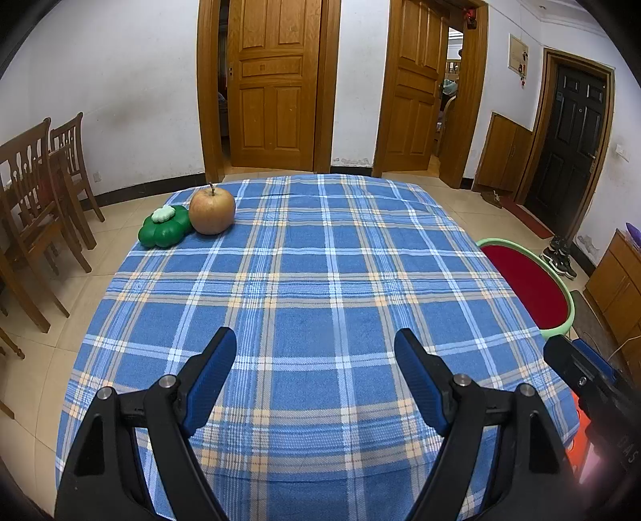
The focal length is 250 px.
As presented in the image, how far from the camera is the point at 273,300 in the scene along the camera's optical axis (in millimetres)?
245

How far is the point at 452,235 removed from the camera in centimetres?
36.3

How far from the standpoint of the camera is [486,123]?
1.625 metres

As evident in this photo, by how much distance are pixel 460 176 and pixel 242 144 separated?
209.5cm

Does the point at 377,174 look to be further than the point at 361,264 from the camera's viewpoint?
Yes

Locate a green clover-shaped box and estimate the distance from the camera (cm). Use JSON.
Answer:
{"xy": [164, 225], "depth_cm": 30.0}

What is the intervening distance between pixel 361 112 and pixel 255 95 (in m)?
0.894

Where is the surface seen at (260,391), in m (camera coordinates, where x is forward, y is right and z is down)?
(0.173, -0.045, 0.099)

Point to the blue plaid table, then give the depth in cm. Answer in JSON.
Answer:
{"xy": [321, 280], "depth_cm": 27.1}

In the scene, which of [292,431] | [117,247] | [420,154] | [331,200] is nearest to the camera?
[292,431]

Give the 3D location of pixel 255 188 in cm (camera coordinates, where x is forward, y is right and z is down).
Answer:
(44.2, -11.7, -14.4)

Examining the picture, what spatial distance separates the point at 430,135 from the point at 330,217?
2.464 meters

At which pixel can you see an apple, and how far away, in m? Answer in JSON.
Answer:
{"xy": [212, 211], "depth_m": 0.298}

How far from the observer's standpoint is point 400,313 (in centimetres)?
23.9

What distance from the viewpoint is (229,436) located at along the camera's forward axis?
14.0cm

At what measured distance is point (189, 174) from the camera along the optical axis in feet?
5.483

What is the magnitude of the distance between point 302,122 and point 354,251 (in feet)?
6.081

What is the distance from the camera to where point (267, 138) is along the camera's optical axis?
1896 mm

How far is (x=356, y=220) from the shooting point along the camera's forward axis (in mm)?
373
